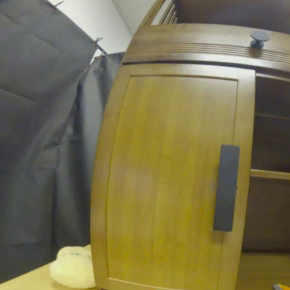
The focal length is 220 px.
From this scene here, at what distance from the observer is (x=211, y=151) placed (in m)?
0.35

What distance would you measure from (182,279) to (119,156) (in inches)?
11.33

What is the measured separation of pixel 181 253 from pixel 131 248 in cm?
9.7

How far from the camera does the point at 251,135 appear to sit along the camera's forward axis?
338mm

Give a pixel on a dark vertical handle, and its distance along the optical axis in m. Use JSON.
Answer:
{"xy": [226, 188], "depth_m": 0.317}

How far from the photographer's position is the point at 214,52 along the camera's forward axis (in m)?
0.40

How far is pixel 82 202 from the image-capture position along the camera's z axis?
114.3cm

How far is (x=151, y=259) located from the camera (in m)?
0.34

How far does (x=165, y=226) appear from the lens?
1.142 feet

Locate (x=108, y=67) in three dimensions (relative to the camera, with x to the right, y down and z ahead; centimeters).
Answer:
(-25.4, -54.0, 123.9)

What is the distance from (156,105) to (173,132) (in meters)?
0.07

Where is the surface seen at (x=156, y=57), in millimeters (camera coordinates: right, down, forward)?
(10, -214, 425)

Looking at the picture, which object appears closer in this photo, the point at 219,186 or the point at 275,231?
the point at 219,186

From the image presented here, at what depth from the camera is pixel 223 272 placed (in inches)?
11.79

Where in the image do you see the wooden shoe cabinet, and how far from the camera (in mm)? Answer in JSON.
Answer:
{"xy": [244, 48], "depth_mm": 387}

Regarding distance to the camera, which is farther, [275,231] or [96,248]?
[275,231]

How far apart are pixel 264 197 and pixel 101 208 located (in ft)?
1.88

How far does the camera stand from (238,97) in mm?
359

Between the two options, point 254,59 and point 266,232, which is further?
point 266,232
